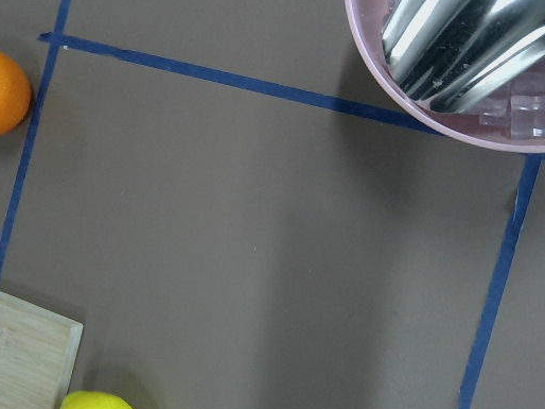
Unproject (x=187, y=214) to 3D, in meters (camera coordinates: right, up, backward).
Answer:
(-0.069, -0.008, -0.406)

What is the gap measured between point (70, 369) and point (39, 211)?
0.452ft

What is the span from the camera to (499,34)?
0.890 ft

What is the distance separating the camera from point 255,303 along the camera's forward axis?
39.0 centimetres

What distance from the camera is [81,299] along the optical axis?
1.419ft

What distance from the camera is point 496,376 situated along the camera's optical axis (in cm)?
34.1

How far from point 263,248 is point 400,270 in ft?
0.349

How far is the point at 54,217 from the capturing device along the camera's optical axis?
1.442ft

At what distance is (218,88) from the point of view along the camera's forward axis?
397 millimetres

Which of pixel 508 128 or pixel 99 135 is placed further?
pixel 99 135

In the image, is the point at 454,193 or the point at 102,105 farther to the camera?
the point at 102,105

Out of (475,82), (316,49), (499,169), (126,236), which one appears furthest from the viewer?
(126,236)

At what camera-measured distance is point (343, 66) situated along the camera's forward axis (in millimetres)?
370

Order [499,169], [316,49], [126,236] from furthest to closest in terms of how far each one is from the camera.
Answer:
[126,236], [316,49], [499,169]

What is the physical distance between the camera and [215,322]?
0.399 meters

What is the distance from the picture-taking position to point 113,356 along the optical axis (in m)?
0.424

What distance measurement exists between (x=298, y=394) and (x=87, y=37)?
0.345 meters

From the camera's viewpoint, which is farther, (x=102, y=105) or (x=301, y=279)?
(x=102, y=105)

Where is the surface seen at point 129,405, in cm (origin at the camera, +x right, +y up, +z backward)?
(-11.8, -16.7, -42.0)

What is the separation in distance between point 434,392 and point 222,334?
0.167m

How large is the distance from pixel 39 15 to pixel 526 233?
1.449ft

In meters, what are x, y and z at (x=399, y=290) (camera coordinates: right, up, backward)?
(0.094, -0.064, -0.360)

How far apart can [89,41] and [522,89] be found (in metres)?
0.347
